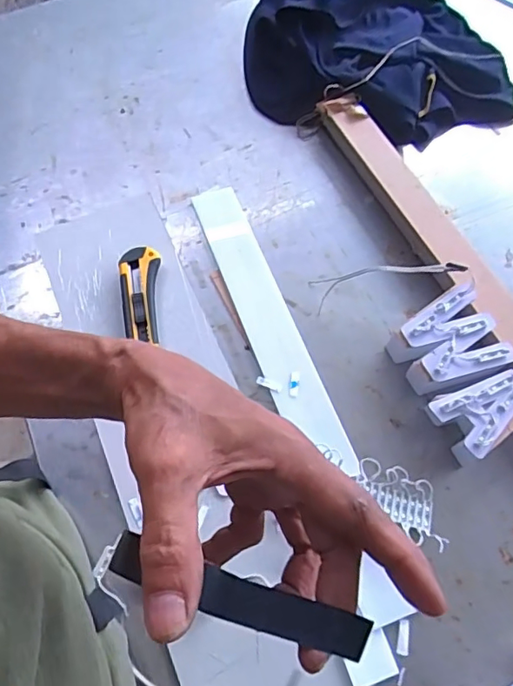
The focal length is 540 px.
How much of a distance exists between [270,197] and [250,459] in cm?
43.4

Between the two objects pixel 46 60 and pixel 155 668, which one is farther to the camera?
pixel 46 60

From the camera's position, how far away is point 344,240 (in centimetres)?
58.7

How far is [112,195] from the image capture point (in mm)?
606

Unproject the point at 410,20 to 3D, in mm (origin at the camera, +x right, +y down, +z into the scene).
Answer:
(195, -408, 675)

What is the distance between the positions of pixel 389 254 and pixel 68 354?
0.40 metres

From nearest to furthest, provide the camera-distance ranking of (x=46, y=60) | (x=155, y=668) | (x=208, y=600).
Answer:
(x=208, y=600)
(x=155, y=668)
(x=46, y=60)

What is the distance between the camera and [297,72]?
0.62 meters

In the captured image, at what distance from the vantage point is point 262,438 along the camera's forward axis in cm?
23.7

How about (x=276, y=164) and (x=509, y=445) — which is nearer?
(x=509, y=445)

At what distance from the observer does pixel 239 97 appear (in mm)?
670

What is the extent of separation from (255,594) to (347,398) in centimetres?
30.1

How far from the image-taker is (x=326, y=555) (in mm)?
247

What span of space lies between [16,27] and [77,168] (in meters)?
0.26

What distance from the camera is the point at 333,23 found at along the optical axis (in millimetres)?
635

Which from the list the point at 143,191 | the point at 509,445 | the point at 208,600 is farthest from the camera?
the point at 143,191

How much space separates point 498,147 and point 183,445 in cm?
59.5

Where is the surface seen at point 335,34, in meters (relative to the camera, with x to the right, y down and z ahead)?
(0.095, -0.373, 0.640)

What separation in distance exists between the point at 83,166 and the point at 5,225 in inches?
4.46

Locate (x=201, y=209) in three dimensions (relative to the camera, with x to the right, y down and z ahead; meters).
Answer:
(-0.064, -0.153, 0.605)

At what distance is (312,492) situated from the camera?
234 millimetres

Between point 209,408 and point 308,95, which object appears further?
point 308,95

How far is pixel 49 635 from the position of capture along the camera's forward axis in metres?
0.28
